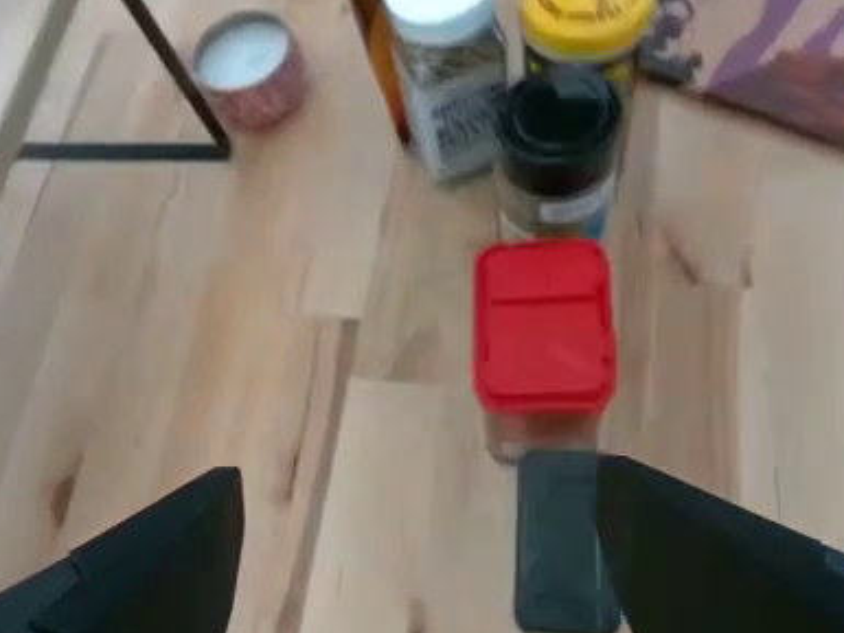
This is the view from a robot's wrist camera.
1. Is the red lid too wide for fingers limited to a 20 mm opening? Return JSON.
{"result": true}
2. Where is the yellow-lidded jar seen at (586,12) vertically in the frame compared to the red lid, up or down? Return JSON.
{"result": "up"}
3. The yellow-lidded jar seen at (586,12) is where the white jar seen at (450,51) has to end up. Which way does it move, left or right? Return JSON.
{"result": "right"}
4. Considering the location of the red lid seen at (542,312), what displacement along the camera's left/right, up/down and forward/back would the white jar seen at (450,51) need to reach it? In millimeters, please. Count right and down and forward as positive. Return JSON.
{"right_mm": 27, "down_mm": 110, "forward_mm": -40}
